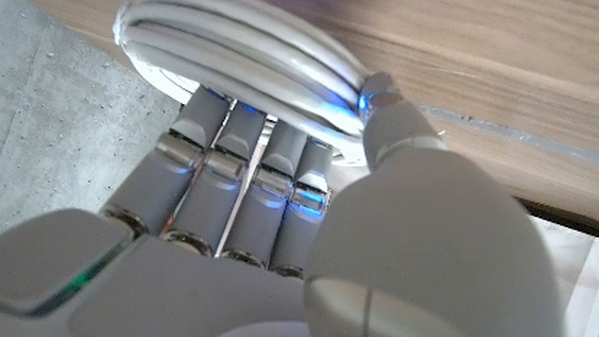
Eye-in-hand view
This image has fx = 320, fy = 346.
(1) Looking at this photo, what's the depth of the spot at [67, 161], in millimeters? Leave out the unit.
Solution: 469
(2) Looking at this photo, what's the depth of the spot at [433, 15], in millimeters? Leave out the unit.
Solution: 150
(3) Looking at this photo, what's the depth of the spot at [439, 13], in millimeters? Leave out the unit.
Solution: 147
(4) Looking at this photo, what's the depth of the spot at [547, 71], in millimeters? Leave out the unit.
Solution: 160
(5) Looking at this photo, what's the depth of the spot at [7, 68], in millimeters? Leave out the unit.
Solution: 358
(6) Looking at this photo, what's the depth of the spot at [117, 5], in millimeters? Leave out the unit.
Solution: 270
